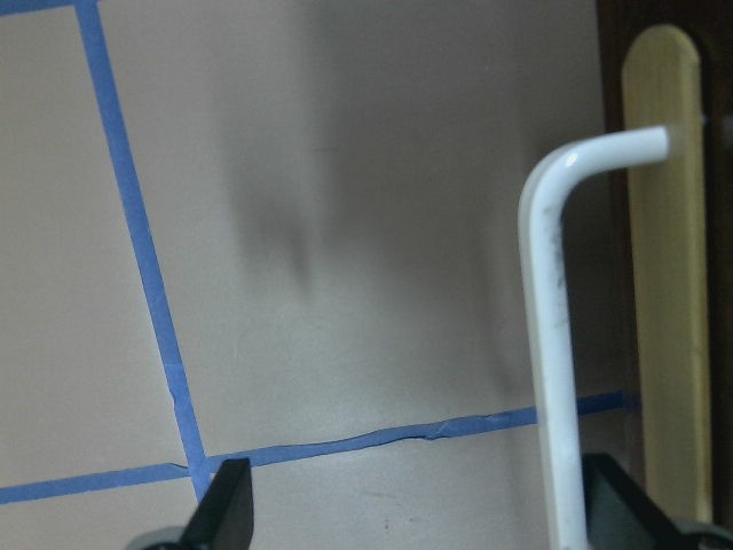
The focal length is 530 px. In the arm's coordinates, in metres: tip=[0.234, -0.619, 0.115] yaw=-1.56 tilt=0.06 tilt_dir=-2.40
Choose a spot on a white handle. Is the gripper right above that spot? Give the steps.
White handle: at (549, 343)
Spot straight below the gripper: (385, 350)
Offset right in the image ≈ 0.028 m
Offset up in the image ≈ 0.047 m
Image right, in the arm's axes = (cos(yaw), sin(yaw)) = (cos(-1.56), sin(-1.56)) = (0.011, -1.000)
Image up, in the arm's axes = (-sin(yaw), cos(yaw)) = (1.000, 0.011)
Move = offset right · image right + offset up · image up = 0.028 · (0.011, -1.000) + 0.047 · (1.000, 0.011) = (0.047, -0.027) m
Target = tip + move = (0.234, -0.619) + (0.047, -0.027) = (0.281, -0.646) m
Length of the move = √(0.047² + (-0.027)²) = 0.054 m
Lined up (within 0.02 m)? 0.054 ≥ 0.02, so no
